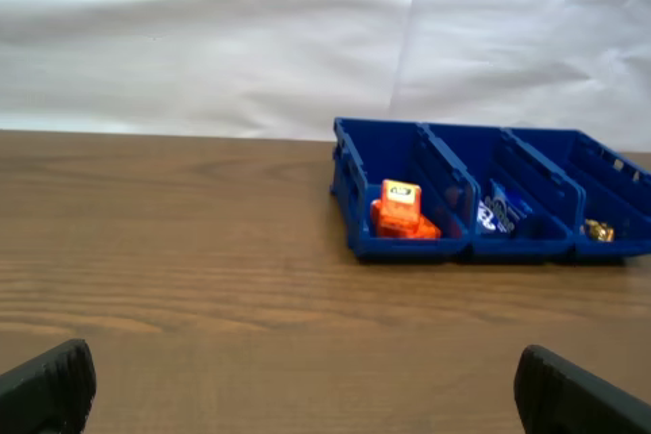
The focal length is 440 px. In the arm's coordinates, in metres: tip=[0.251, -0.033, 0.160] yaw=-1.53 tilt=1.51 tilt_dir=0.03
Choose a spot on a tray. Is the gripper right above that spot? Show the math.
Tray: at (415, 246)
Where the gripper would land: below the picture
Gap right in the picture: about 0.101 m
Gap up in the picture: about 0.251 m
Picture right, in the arm's axes = (cos(yaw), sin(yaw)) = (cos(-1.53), sin(-1.53)) = (0.041, -0.999)
Picture up, in the arm's axes = (-sin(yaw), cos(yaw)) = (0.999, 0.041)
Move = gap right * picture right + gap up * picture up = 0.101 * (0.041, -0.999) + 0.251 * (0.999, 0.041) = (0.255, -0.091) m
Goal = tip + move = (0.251, -0.033) + (0.255, -0.091) = (0.506, -0.124) m
Distance to move = sqrt(0.255^2 + (-0.091)^2) = 0.271 m
Lined up (within 0.02 m)? 0.271 >= 0.02, so no
